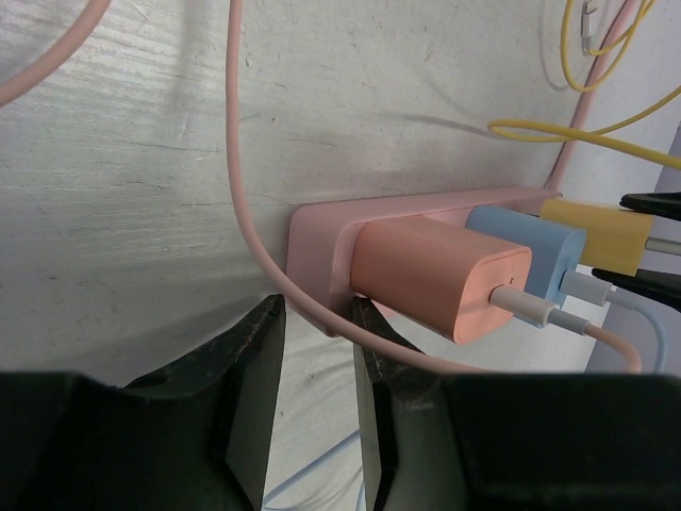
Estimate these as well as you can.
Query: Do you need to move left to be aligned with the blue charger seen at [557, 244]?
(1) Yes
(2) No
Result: 2
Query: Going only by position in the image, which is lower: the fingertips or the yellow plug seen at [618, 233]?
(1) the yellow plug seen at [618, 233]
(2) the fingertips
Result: 2
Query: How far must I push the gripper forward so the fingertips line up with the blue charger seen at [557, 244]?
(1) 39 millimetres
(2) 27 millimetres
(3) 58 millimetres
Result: 2
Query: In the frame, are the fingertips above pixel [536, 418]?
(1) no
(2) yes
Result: 2
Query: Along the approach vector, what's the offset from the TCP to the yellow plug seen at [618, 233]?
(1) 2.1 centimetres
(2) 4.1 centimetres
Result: 2
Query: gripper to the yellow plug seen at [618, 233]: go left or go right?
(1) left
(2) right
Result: 2
